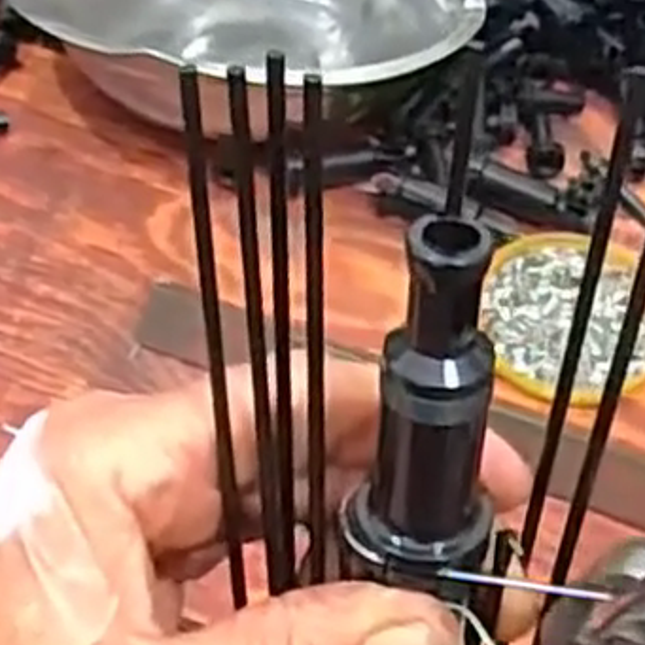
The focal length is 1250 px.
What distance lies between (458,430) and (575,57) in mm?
462

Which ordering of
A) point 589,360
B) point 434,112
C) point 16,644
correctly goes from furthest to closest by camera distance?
point 434,112
point 589,360
point 16,644

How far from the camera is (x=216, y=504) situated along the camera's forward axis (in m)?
0.23

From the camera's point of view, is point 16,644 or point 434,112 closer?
point 16,644

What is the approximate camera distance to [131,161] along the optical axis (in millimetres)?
599

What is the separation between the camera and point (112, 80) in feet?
1.97

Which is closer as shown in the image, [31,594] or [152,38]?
[31,594]

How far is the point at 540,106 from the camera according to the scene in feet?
2.01

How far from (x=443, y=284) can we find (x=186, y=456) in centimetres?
6.2

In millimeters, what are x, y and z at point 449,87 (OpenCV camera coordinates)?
(62, -115, 609)

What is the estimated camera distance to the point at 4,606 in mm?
218

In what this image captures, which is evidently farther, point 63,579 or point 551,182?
point 551,182

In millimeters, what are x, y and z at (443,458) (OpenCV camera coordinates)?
(20, 23, 208)

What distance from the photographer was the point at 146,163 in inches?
23.58

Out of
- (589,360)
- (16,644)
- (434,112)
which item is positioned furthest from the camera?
(434,112)

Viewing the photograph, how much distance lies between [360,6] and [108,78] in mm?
146

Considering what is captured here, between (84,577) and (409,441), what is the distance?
0.06m

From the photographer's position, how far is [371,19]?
2.166 feet

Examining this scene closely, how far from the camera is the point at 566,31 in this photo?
0.63 m

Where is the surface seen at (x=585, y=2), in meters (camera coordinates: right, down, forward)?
(0.134, -0.163, 0.630)

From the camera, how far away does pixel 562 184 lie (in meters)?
0.59

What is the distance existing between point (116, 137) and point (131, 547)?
0.41m

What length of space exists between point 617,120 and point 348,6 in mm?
154
